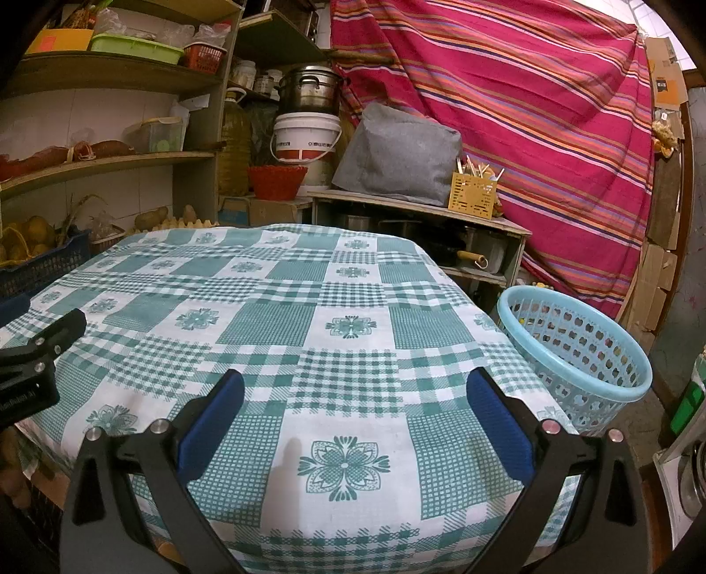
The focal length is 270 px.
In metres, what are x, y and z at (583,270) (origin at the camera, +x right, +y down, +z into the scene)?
(1.170, -0.102, 1.020)

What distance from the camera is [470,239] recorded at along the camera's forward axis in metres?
0.963

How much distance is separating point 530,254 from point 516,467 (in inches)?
53.58

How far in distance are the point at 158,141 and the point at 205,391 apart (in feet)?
2.818

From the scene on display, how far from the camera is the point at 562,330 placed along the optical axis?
1.161 ft

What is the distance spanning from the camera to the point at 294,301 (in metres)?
0.305

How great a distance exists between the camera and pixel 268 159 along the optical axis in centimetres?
109.9

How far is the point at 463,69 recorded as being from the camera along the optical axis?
2.835ft

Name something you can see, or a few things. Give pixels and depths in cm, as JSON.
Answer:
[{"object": "light blue basket", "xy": [578, 353], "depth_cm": 32.9}]

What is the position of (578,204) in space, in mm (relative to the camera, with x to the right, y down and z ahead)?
(1068, -405, 914)

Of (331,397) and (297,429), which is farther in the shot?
(331,397)

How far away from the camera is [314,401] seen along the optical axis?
17.0 cm

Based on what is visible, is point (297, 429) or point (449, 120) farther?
point (449, 120)

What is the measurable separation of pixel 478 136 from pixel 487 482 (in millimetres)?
1237

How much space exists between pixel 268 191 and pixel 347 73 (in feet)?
2.646

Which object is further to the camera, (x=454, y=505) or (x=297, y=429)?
(x=297, y=429)

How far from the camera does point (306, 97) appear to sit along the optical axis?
3.004 ft

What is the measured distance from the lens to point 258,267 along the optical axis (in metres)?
0.395
